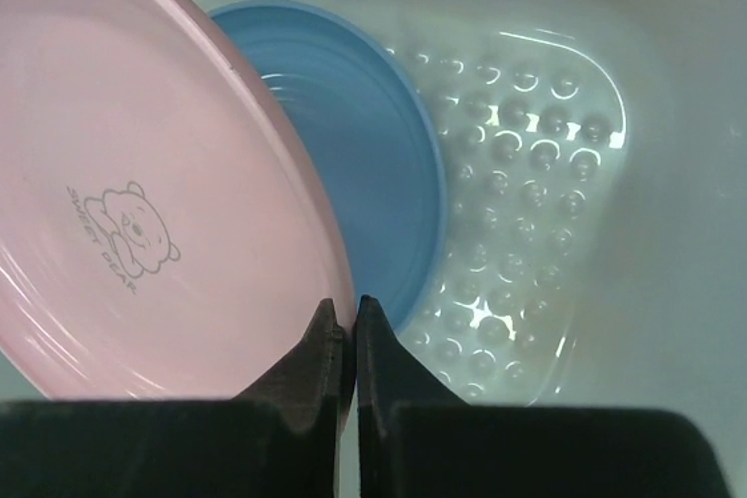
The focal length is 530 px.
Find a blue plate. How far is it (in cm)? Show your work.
Location: (352, 104)
Endpoints: (285, 0), (430, 276)
Apparent span = sqrt((430 - 285)^2 + (276 - 0)^2) = 312 px
True span ≈ 15.0 cm
Distance from the camera = focal length * true span / apparent span = 530 * 15.0 / 312 = 25.5 cm
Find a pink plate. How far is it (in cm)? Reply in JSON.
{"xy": [136, 233], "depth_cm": 18.0}
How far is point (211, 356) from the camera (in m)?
0.187
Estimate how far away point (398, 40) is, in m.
0.260
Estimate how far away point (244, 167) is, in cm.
14.0
